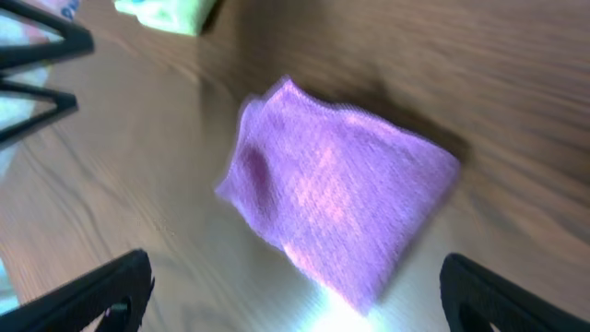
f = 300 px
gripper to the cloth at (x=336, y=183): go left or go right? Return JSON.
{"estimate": "right"}
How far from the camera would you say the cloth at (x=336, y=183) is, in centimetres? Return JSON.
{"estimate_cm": 20.0}
